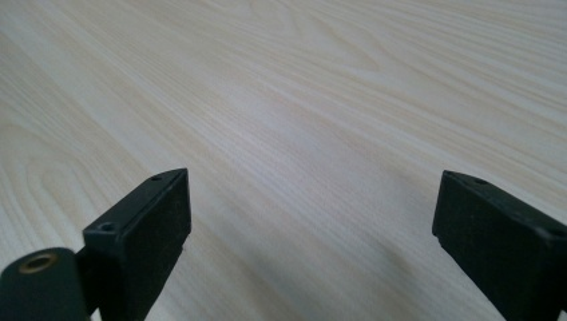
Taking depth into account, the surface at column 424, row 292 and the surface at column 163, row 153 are 0.135 m apart.
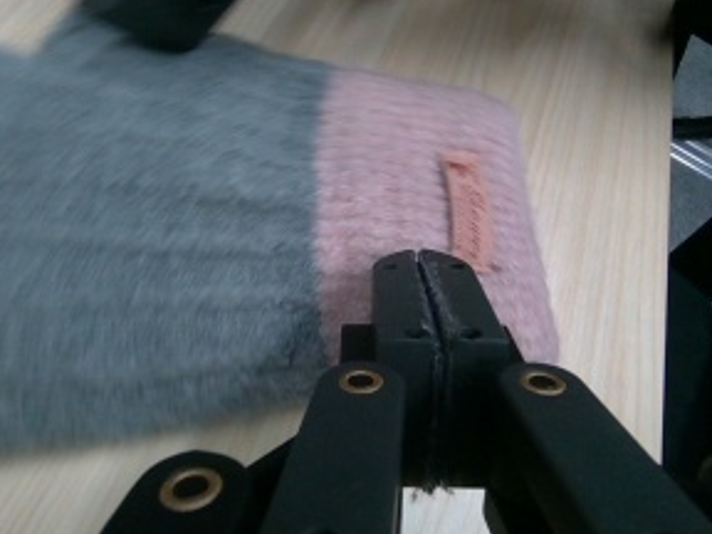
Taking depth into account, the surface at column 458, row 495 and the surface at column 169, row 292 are 0.072 m apart.
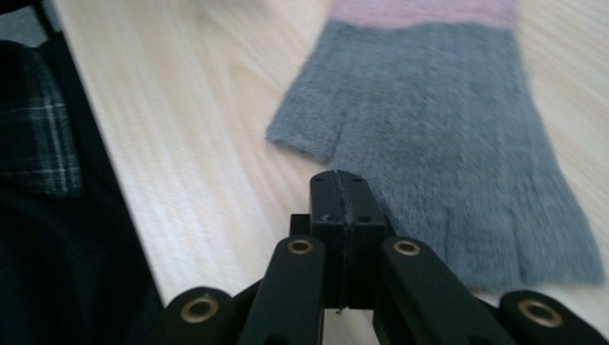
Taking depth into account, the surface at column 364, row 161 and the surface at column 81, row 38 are 0.169 m apart.
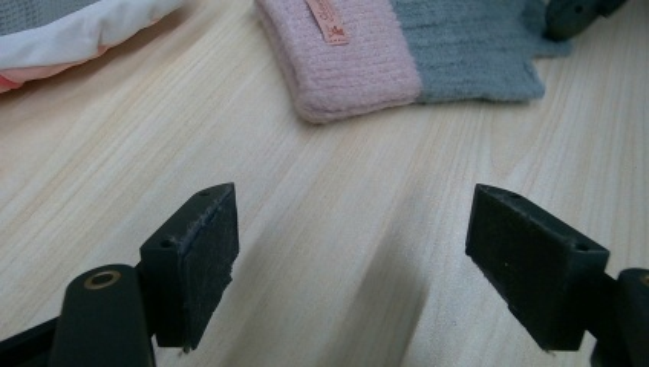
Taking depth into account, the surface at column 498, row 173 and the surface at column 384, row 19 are 0.086 m apart.
